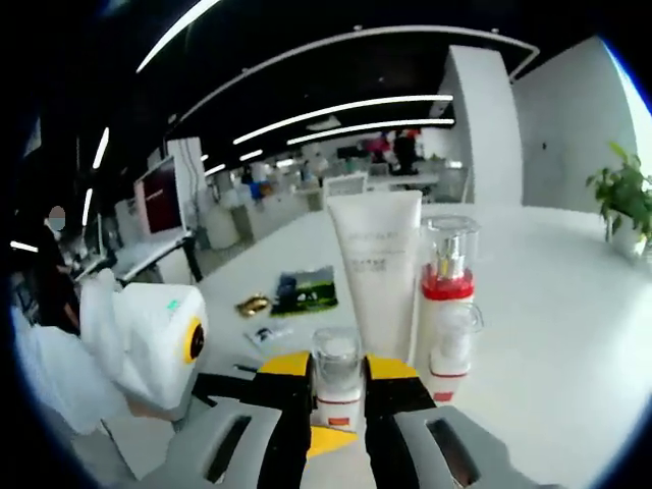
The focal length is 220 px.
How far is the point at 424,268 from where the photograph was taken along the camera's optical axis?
14.1 cm

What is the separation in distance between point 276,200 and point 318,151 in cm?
163.1

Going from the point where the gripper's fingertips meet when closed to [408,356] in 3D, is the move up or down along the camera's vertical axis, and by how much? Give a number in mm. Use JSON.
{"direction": "down", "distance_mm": 36}

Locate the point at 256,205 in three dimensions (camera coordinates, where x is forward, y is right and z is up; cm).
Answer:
(271.9, -112.5, 67.1)

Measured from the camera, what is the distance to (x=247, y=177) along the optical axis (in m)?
3.43

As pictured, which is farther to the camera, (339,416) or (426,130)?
(426,130)

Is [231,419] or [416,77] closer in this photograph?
[231,419]

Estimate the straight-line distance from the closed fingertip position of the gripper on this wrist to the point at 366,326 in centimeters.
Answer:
3.7

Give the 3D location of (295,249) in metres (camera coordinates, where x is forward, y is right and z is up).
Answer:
(0.632, -0.129, 0.017)

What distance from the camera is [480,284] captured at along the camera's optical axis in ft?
1.04

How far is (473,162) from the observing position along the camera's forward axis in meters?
2.07

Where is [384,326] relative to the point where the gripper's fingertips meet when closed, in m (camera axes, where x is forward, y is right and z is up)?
(0.029, 0.023, 0.001)

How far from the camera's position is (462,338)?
0.341 ft

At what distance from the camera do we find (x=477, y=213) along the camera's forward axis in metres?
0.71

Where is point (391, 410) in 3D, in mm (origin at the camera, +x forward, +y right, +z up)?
(61, 18, -55)

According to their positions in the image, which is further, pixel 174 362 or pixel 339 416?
pixel 339 416

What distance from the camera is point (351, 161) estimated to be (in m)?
3.39

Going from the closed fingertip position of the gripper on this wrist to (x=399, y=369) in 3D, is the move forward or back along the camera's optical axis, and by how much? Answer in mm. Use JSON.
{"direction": "back", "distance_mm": 39}

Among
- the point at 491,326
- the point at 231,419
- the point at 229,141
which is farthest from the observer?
the point at 229,141

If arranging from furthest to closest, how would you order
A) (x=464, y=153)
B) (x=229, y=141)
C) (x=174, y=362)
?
(x=229, y=141)
(x=464, y=153)
(x=174, y=362)

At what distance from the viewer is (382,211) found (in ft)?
0.43

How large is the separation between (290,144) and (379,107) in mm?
1769

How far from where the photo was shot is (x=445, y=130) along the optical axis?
2989 mm

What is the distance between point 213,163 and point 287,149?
1.64 m

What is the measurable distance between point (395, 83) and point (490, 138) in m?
1.99

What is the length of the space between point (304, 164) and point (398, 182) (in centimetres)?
196.2

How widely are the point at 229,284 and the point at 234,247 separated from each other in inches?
120.64
